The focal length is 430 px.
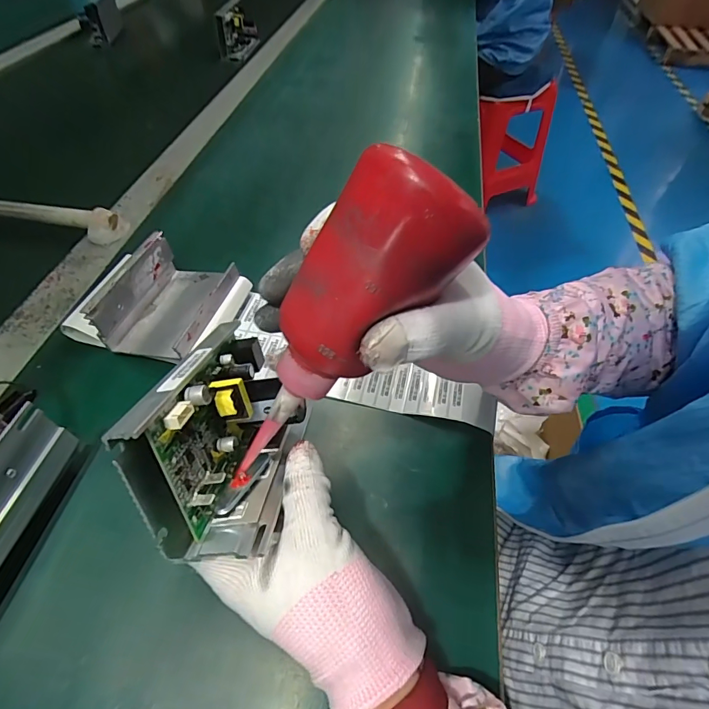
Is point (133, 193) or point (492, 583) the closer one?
point (492, 583)

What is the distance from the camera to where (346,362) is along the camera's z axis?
187 millimetres

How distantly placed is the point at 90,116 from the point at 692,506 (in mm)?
1261

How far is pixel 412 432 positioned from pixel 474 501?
69 millimetres

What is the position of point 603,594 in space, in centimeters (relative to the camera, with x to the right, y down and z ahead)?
(16.4, 15.8, 28.2)

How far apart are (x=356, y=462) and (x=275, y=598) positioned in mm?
139

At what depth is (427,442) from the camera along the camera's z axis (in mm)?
339

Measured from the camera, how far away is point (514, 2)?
1.377 meters

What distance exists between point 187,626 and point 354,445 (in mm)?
157

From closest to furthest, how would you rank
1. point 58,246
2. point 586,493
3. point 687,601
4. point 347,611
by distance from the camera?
point 347,611 → point 687,601 → point 586,493 → point 58,246

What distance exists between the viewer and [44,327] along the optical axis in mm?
401

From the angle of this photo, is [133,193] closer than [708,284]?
No

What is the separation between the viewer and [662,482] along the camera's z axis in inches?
9.42

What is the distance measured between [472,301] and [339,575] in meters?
0.144

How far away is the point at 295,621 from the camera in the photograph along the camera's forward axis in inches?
7.62

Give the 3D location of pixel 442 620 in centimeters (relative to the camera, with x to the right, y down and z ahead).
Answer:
(5.4, 16.3, 26.3)

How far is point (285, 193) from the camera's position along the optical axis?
0.579 m

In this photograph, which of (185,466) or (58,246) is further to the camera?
(58,246)

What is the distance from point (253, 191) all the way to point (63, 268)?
24.2 cm

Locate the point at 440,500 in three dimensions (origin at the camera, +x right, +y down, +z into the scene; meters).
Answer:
(0.062, 0.105, 0.309)

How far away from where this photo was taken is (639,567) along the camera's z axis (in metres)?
0.261

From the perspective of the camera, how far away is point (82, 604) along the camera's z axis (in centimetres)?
26.3

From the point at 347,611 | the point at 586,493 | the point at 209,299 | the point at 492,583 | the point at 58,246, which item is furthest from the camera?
the point at 58,246
